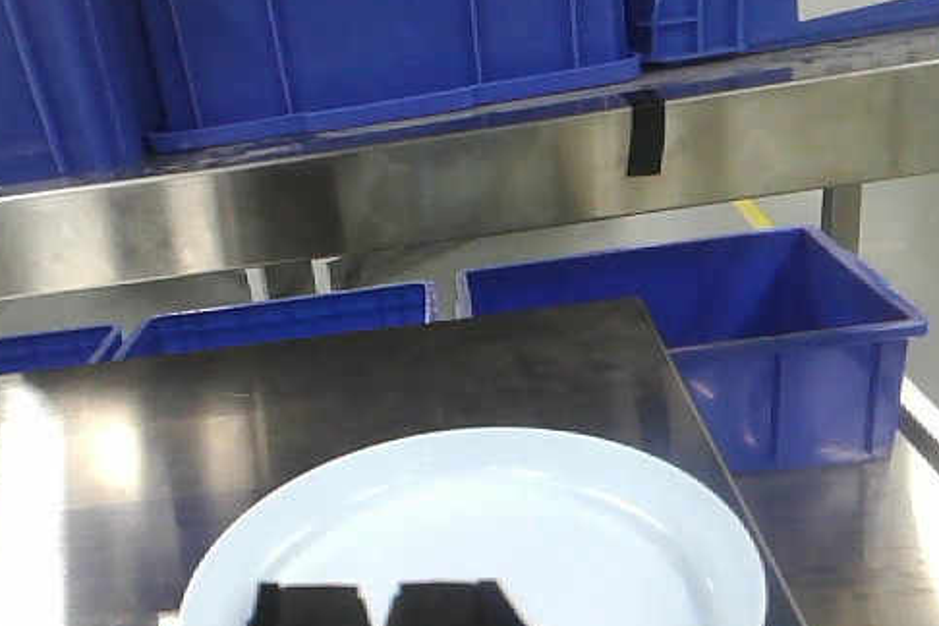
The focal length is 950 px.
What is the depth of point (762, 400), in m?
1.035
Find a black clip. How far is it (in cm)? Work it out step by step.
Pixel: (642, 134)
Opposite edges: (646, 89), (646, 174)
Size in the image = 174 − 89 = 85 px
Real size ≈ 4.5 cm
Depth = focal length × real size / size in the image = 950 × 4.5 / 85 = 50.3 cm
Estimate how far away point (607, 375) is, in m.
0.456
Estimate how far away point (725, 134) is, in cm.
49.4
